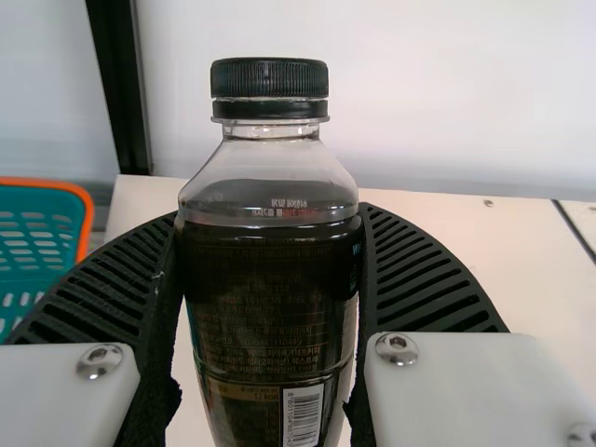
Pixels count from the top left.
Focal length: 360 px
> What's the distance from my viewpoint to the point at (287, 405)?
0.112 m.
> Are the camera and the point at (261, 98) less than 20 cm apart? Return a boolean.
True
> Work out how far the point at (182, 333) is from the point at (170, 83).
0.299 m.
